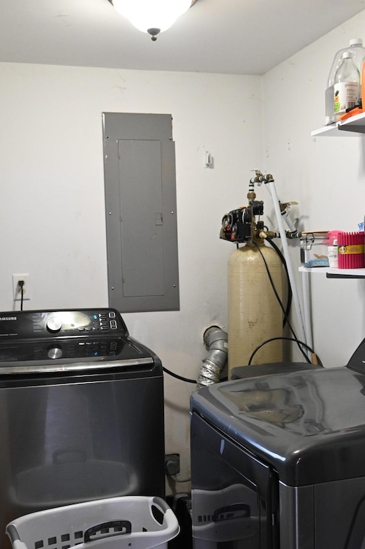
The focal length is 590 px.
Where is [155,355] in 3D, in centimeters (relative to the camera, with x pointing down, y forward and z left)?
(31, 223, 10)

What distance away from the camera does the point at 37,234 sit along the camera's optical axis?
2815 millimetres

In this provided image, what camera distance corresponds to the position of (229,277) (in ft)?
9.08

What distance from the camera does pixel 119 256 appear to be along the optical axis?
2.91 metres

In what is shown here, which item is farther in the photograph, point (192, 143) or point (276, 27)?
point (192, 143)

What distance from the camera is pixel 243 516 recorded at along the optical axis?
136cm

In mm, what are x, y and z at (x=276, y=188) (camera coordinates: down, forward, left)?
(-429, 2958, -472)

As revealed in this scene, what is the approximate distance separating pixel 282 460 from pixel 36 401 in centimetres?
112

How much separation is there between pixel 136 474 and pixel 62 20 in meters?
1.72

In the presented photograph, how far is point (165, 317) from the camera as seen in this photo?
2.98m

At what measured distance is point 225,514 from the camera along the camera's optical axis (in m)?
1.48

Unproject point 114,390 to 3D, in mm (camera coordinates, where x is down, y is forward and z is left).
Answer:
(425, 2139, 248)

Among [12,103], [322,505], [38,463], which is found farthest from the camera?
[12,103]

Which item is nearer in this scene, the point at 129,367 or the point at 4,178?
the point at 129,367

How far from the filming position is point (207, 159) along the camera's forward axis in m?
3.01

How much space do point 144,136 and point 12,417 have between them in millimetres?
1537

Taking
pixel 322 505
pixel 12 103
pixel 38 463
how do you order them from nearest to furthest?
pixel 322 505, pixel 38 463, pixel 12 103

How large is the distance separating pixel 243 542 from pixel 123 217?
1853 mm

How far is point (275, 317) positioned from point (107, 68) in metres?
1.44

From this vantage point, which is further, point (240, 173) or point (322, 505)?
point (240, 173)

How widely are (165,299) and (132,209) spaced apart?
479 mm

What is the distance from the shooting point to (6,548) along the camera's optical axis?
6.63 feet

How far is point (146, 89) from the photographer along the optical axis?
2.94m
